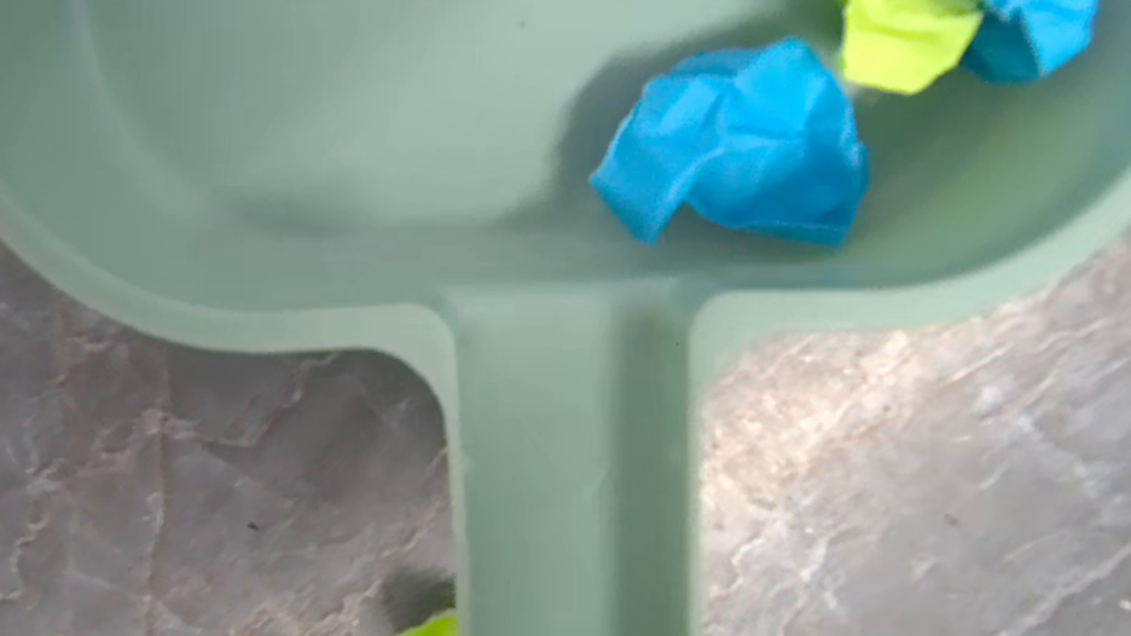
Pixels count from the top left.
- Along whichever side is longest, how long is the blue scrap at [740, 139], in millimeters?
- around 31 millimeters
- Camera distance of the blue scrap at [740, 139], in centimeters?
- around 10.1 centimeters
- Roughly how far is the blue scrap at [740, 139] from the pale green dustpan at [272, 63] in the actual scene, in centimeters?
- around 6.7 centimeters
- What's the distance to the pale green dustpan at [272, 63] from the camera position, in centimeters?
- around 12.0 centimeters
